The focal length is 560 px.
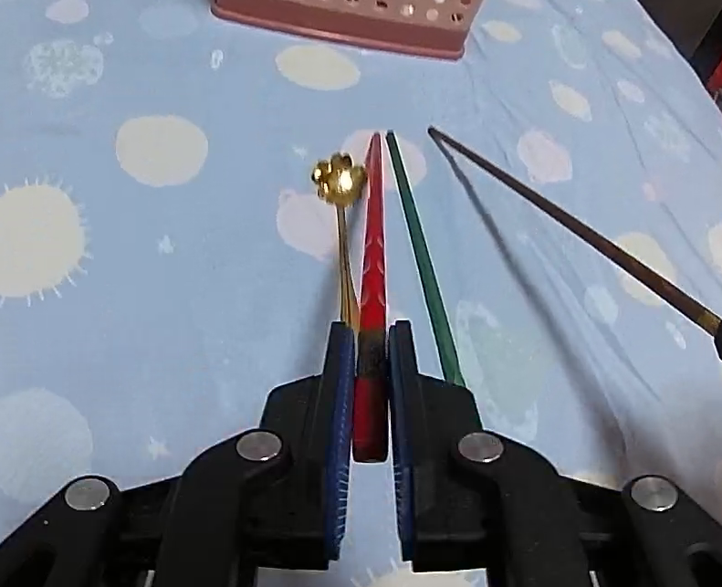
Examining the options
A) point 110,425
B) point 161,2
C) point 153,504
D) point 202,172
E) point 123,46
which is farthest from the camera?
point 161,2

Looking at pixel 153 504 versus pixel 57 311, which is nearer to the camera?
pixel 153 504

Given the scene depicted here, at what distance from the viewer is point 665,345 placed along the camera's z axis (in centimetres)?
28.5

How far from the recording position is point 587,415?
0.250m

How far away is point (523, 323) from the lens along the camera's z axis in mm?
269

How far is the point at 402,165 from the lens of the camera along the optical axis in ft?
0.994

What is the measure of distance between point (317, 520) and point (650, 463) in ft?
0.755

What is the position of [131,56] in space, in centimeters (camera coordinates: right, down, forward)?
(-13.9, -13.7, 29.5)

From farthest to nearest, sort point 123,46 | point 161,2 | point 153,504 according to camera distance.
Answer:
point 161,2 > point 123,46 > point 153,504

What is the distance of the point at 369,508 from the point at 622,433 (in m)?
0.130

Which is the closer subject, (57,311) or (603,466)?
(57,311)

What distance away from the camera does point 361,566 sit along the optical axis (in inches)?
7.66

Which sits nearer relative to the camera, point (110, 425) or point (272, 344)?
point (110, 425)

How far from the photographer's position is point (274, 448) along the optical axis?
0.267 feet

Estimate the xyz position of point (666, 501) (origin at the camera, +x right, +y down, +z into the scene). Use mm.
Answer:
(42, 31, 67)

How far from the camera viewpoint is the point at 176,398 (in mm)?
211

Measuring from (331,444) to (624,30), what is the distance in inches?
22.40

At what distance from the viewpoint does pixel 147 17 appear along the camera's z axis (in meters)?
0.315

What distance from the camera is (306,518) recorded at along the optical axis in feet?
0.244

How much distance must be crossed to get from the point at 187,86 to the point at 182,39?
4.7cm

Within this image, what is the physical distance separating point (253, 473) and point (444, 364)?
0.582ft

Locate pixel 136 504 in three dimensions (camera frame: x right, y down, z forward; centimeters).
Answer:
(-3.3, 3.3, 7.6)

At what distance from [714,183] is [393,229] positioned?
11.50 inches
